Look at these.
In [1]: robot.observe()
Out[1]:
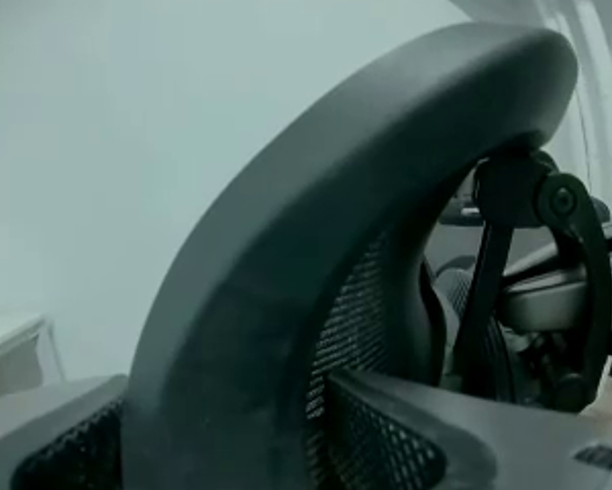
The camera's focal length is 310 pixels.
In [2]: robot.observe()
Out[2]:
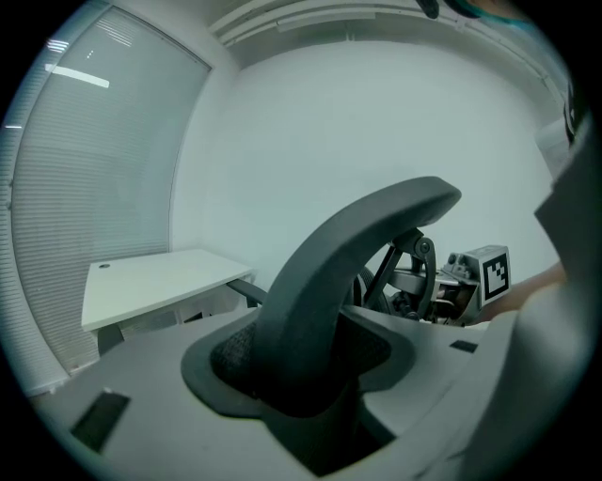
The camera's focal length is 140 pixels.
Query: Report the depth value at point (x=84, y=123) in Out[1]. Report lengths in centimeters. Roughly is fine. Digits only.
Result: 96
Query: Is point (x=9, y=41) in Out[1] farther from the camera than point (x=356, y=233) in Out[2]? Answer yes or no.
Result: yes
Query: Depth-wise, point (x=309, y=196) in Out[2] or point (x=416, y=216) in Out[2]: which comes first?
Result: point (x=416, y=216) in Out[2]
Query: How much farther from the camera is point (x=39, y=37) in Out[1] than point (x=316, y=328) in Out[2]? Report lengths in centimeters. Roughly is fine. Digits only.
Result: 78
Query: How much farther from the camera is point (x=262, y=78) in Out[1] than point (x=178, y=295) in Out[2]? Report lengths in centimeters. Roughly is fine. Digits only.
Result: 72
